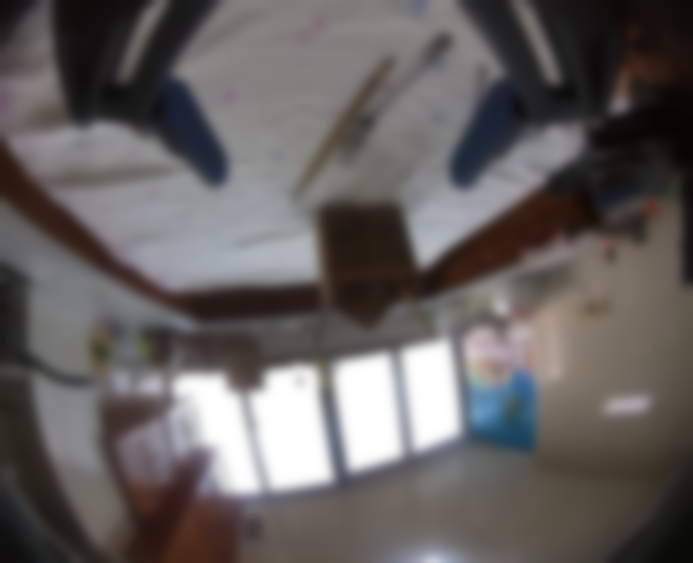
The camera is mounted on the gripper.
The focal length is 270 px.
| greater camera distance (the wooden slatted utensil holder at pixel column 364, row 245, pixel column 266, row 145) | The wooden slatted utensil holder at pixel column 364, row 245 |
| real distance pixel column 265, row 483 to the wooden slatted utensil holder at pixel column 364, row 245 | 233 centimetres |
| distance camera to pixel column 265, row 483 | 163 centimetres |
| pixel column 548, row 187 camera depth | 14 centimetres |
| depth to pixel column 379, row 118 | 23 centimetres |
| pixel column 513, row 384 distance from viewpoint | 167 centimetres |
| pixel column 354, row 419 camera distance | 201 centimetres |
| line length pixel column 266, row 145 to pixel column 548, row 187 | 26 centimetres |
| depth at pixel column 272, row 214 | 39 centimetres |
